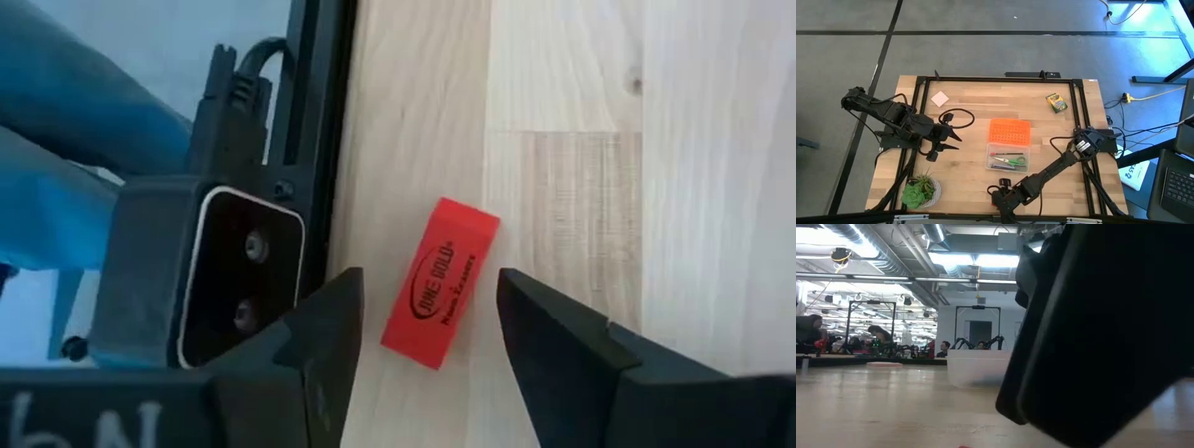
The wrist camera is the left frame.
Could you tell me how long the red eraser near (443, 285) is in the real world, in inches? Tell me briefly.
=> It comes to about 2.0 inches.
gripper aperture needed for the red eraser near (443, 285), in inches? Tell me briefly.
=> 0.8 inches or so.
